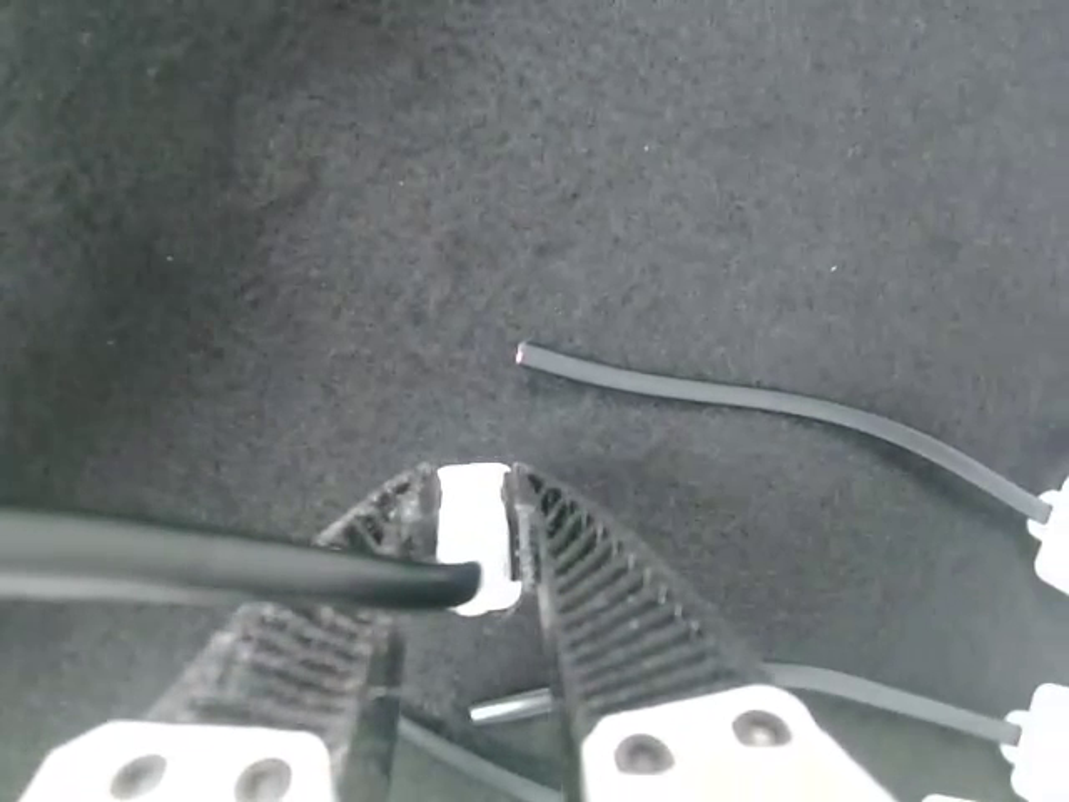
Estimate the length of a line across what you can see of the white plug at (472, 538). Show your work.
True size ≈ 1.1 cm
Opposite edges: (436, 543), (509, 535)
Size in pixels = sqrt((509 - 436)^2 + (543 - 535)^2) = 73 px
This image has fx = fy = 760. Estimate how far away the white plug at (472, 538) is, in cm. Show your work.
Depth = focal length * true size / size in pixels = 760 * 1.1 / 73 = 11.5 cm
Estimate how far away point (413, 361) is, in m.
0.162
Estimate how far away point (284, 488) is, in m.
0.158
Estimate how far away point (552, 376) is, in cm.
16.6
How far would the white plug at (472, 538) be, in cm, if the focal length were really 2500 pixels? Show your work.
Depth = focal length * true size / size in pixels = 2500 * 1.1 / 73 = 37.7 cm
